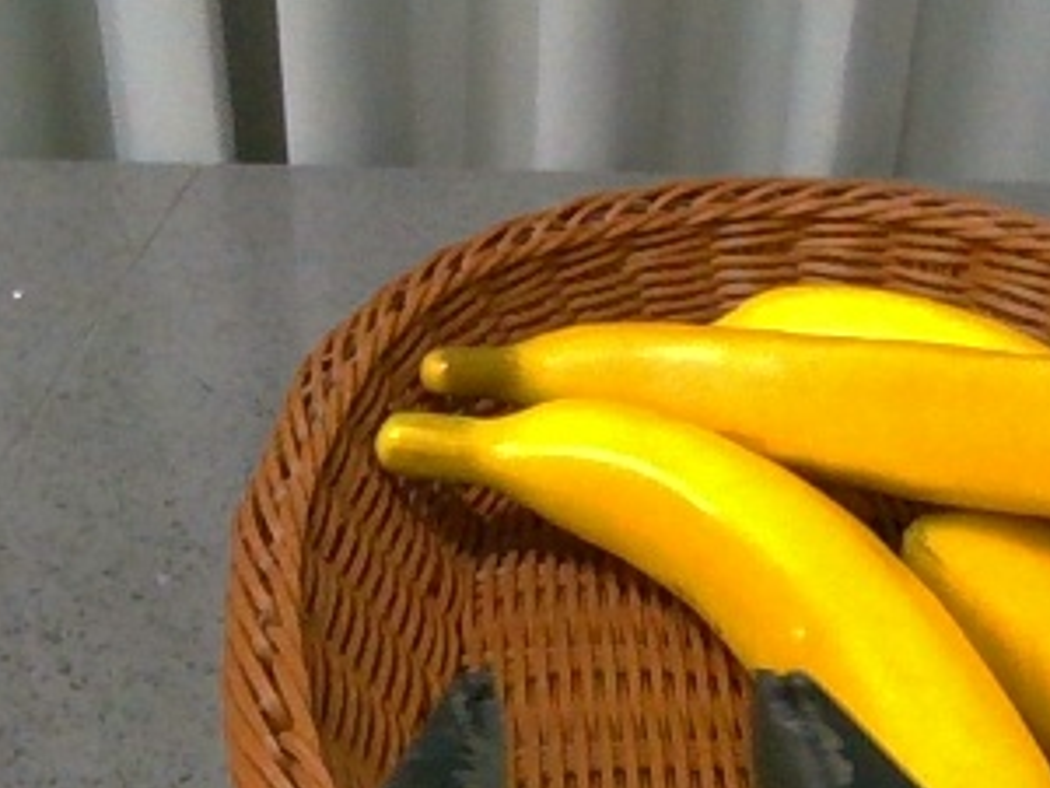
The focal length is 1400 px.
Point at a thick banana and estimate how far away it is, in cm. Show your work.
Location: (939, 425)
Edges: (844, 477), (861, 341)
Size in the image = √((861 − 844)² + (477 − 341)²) = 137 px
Real size ≈ 3.2 cm
Depth = focal length × real size ÷ size in the image = 1400 × 3.2 ÷ 137 = 32.7 cm
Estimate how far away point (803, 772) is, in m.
0.084
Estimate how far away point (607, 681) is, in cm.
31.8
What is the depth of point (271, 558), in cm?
27.1
